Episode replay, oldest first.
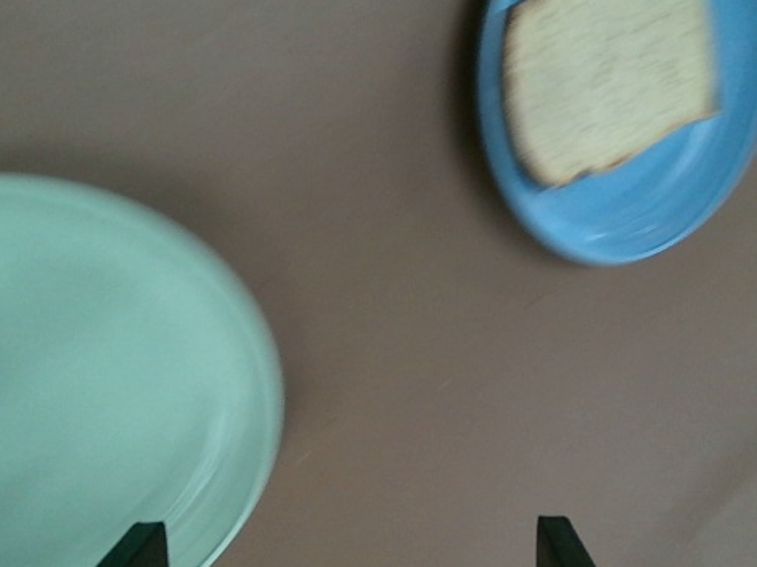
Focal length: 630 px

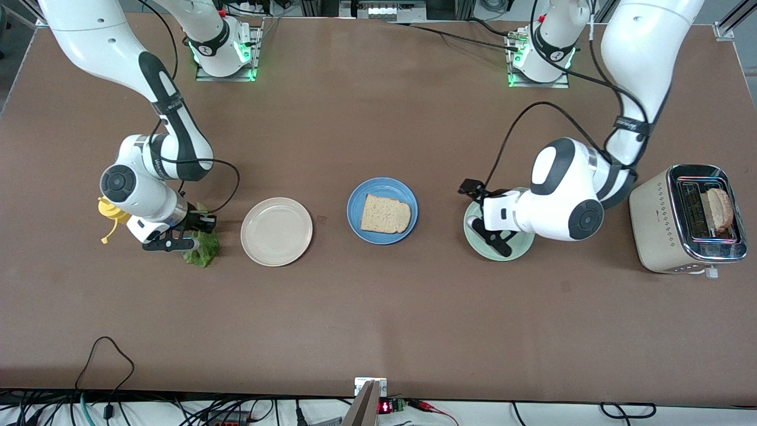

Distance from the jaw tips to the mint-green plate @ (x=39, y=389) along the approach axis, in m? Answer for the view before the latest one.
About 0.086 m.
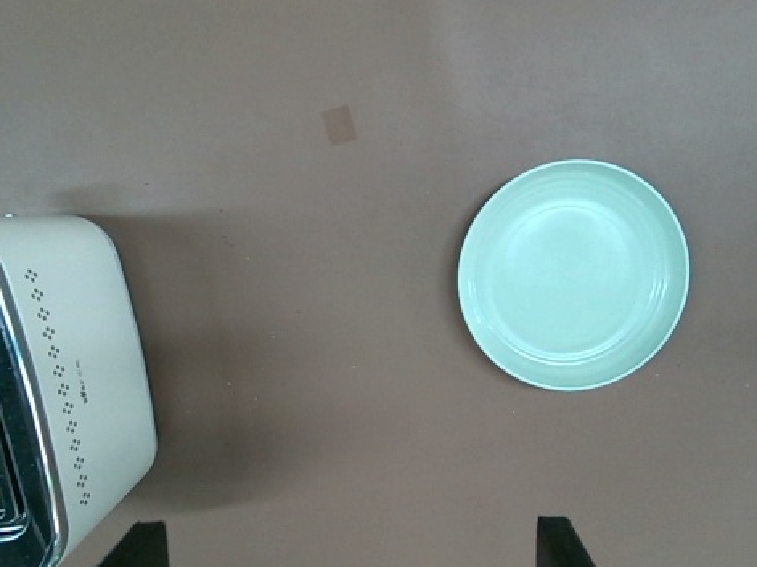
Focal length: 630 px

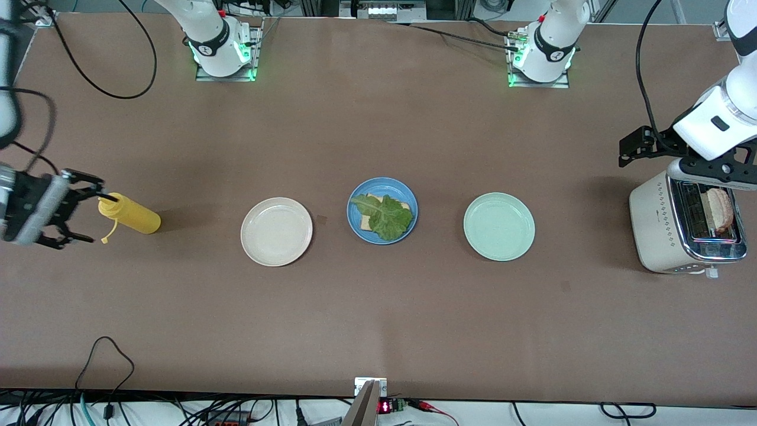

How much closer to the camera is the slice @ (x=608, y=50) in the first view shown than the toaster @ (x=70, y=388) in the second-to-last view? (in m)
0.122 m.
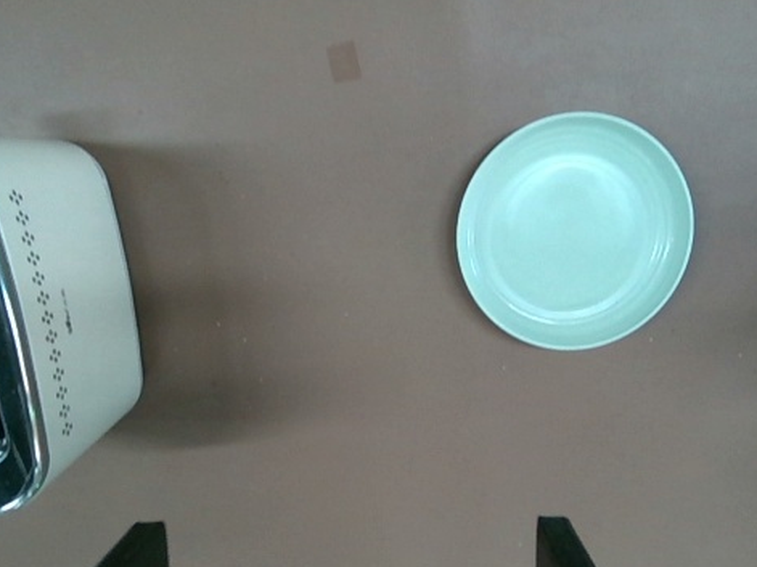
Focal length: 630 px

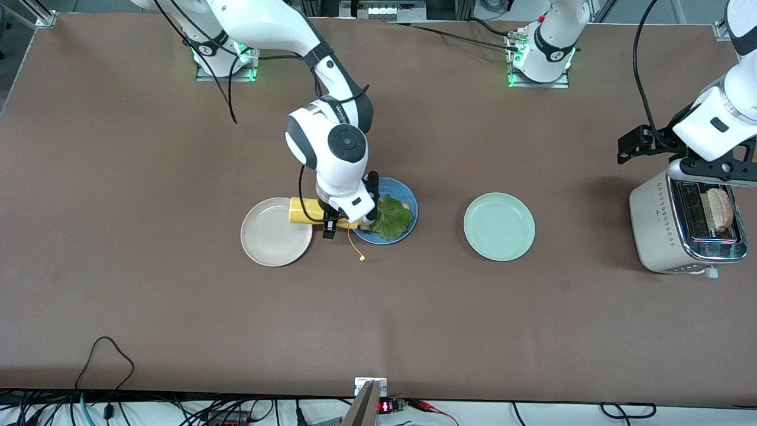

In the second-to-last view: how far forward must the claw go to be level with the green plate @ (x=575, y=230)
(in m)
About 0.383 m.
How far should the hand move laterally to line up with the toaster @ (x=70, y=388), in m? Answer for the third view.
Left by 0.215 m.
